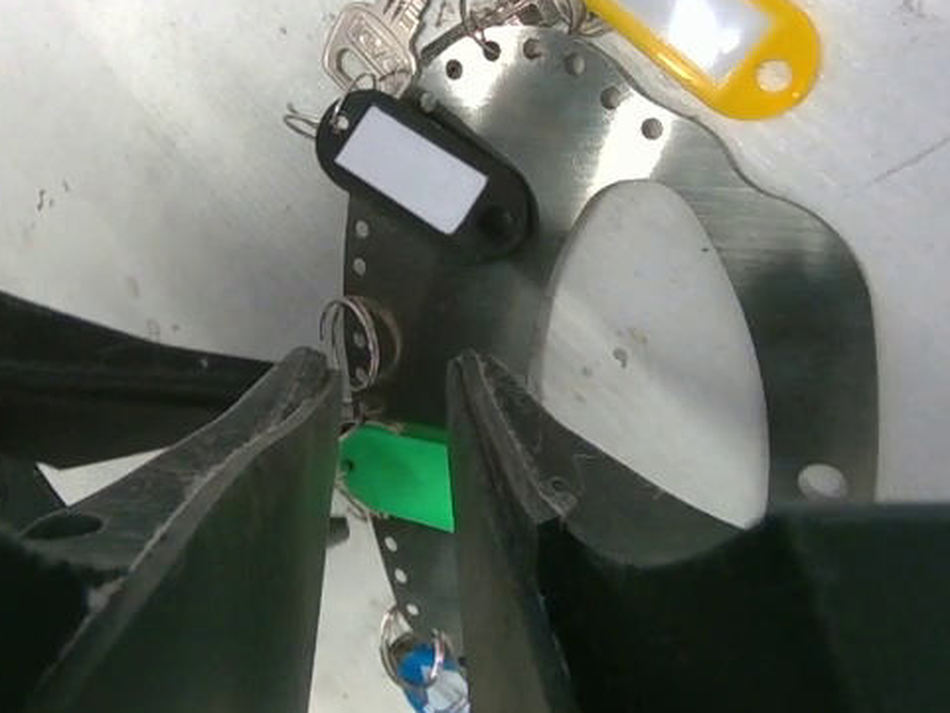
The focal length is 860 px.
**Question:** Suppose the silver key at x=374, y=28 gets carried past the yellow-tagged key at x=712, y=22 to its far side. Would it go left or right across the image?
**Answer:** right

**Question:** If you numbered the black-tagged key at x=403, y=164 and the yellow-tagged key at x=712, y=22 from left to right, which would get number 1: the black-tagged key at x=403, y=164 or the yellow-tagged key at x=712, y=22?
**Answer:** the black-tagged key

